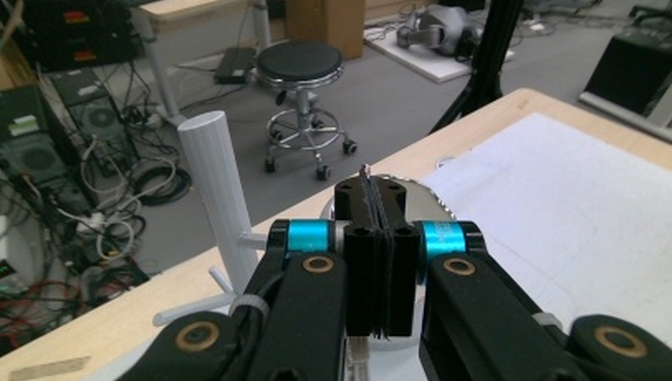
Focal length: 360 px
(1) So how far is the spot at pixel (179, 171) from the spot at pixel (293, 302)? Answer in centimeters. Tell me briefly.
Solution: That's roughly 160.3 centimetres.
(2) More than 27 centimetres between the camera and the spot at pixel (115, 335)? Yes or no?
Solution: Yes
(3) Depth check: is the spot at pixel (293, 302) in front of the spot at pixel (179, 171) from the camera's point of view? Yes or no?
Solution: Yes
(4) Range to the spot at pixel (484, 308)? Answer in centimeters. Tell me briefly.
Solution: Somewhere near 6.0 centimetres.
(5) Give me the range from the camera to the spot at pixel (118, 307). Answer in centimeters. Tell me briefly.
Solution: Roughly 38.5 centimetres from the viewpoint.
